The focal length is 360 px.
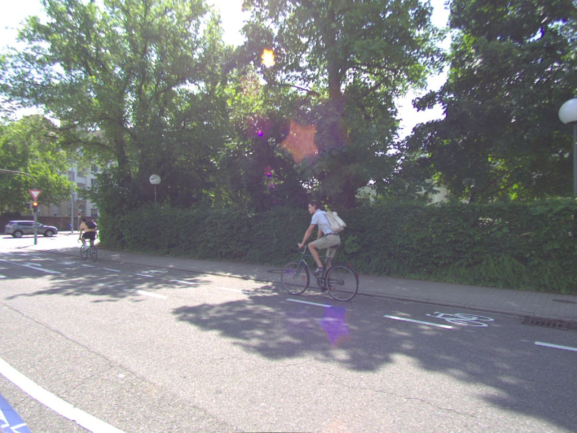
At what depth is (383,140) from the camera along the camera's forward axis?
1086cm

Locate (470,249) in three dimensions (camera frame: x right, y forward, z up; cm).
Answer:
(419, 850, -75)

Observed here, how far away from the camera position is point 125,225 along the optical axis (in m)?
18.5

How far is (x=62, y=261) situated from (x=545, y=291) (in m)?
16.8

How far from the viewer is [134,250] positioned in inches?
720

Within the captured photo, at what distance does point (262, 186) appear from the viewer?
1459 centimetres

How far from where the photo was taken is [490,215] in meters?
8.40

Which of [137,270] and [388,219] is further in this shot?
[137,270]

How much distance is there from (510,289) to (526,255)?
83cm

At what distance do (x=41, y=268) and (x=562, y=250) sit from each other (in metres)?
15.4

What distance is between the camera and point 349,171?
10612 millimetres

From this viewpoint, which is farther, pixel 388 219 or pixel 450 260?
pixel 388 219

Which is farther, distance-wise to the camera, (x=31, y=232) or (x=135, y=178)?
(x=31, y=232)

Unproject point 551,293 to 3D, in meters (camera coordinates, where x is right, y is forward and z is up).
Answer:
(5.26, 7.42, -1.49)

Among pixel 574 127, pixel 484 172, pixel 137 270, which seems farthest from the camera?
pixel 137 270

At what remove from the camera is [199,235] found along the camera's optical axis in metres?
14.9

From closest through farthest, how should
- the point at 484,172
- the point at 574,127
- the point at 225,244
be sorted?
the point at 574,127 < the point at 484,172 < the point at 225,244

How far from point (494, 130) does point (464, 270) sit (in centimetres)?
448

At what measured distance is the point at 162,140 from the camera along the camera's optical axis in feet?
55.7

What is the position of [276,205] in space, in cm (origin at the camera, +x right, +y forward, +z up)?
(-50, 1390, 40)

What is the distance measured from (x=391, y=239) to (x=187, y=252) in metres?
9.02

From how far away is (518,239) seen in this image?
7.88 m

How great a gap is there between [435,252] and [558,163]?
25.4ft
